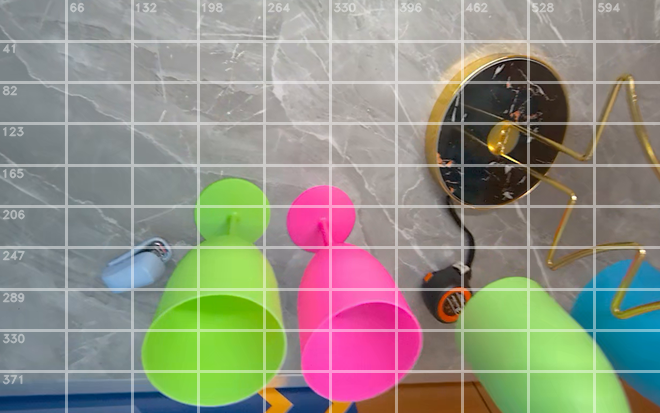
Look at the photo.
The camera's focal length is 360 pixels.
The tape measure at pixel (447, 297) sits 430 millimeters from the camera.
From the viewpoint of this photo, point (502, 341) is 256 millimeters away.
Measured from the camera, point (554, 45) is 360 millimeters away.
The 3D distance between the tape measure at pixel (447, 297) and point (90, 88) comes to 409 millimeters.
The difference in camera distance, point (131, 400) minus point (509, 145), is 85 millimeters.
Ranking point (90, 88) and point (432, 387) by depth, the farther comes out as point (432, 387).
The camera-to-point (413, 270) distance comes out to 451 millimeters.
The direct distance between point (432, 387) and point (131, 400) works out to 414 millimeters.
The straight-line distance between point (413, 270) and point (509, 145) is 175 millimeters.
